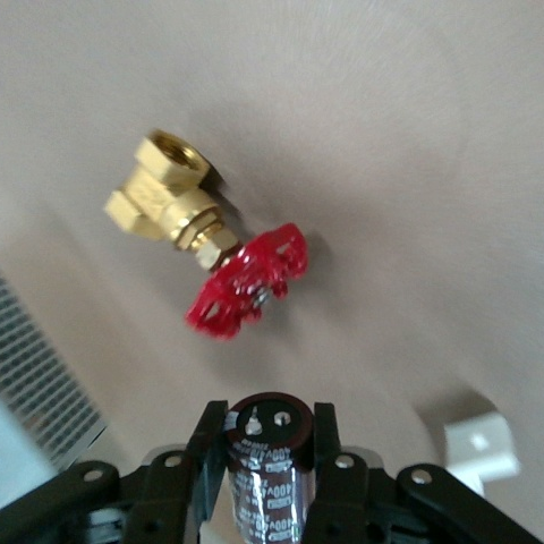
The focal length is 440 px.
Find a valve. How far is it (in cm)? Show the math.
Pixel: (161, 203)
Endpoints: (123, 184), (270, 297)
Size in the image = √((270 - 123)² + (297 - 184)²) = 185 px
Actual size ≈ 6.8 cm
Depth = focal length × actual size / size in the image = 440 × 6.8 / 185 = 16.2 cm
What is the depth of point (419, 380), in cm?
18.6
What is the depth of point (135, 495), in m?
0.107
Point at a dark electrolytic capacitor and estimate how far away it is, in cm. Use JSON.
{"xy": [269, 425], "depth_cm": 13.9}
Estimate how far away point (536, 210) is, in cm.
15.3
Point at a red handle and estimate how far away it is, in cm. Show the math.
Pixel: (274, 257)
Endpoints: (197, 330), (303, 237)
Size in the image = √((303 - 197)² + (330 - 237)²) = 141 px
Actual size ≈ 4.6 cm
Depth = focal length × actual size / size in the image = 440 × 4.6 / 141 = 14.4 cm
